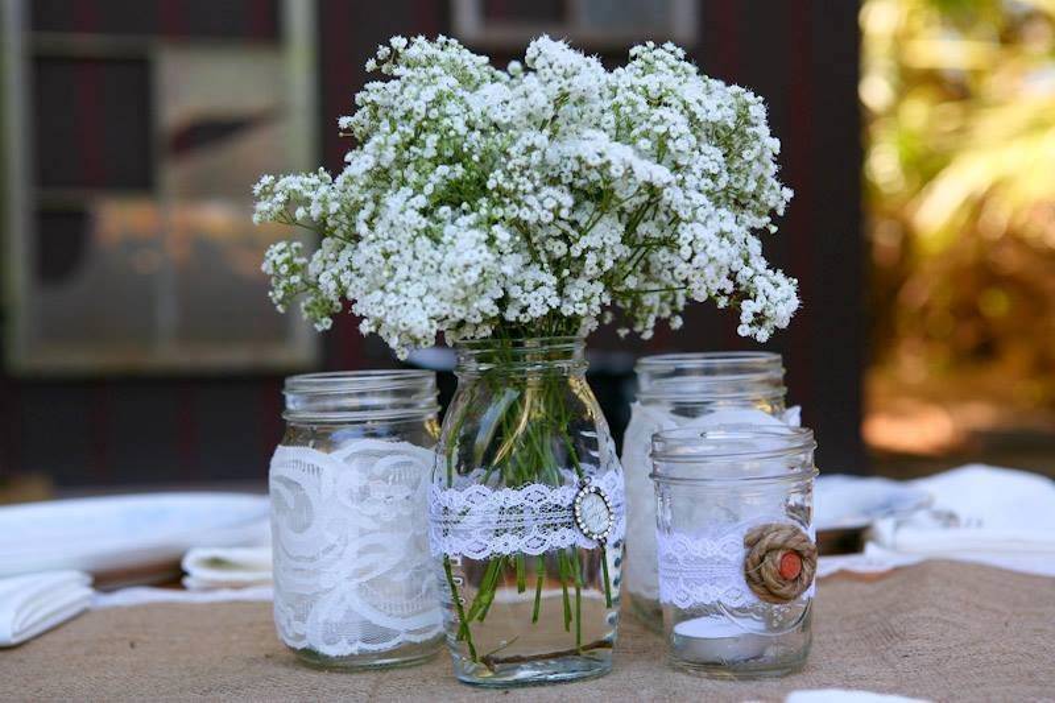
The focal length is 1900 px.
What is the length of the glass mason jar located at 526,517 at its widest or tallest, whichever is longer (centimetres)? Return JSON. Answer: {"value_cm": 17.0}
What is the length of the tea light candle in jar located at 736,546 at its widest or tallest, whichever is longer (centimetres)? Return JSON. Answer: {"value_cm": 12.3}
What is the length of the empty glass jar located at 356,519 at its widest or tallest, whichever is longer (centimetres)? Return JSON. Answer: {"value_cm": 15.4}
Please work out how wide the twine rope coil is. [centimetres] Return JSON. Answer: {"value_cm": 3.9}
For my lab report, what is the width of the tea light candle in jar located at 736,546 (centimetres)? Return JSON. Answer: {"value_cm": 7.9}
